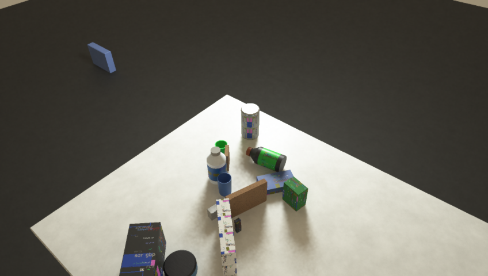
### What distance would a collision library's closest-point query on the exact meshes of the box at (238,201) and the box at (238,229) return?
About 3.9 cm.

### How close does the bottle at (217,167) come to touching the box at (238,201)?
About 11.5 cm.

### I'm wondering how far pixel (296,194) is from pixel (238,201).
About 16.7 cm.

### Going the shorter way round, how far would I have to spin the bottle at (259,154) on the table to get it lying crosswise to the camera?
About 29°.

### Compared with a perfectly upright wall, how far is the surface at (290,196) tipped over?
About 0°.

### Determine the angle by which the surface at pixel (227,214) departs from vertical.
About 90°.

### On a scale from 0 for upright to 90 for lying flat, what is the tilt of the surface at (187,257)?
About 90°.

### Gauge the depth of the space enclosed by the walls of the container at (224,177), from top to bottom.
About 5.9 cm.

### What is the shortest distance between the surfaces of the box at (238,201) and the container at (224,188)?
About 5.8 cm.

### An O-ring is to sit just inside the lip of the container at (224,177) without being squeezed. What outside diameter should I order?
About 4.1 cm.

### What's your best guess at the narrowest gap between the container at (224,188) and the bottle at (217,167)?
About 1.4 cm.

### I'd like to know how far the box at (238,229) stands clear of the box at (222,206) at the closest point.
About 0.9 cm.

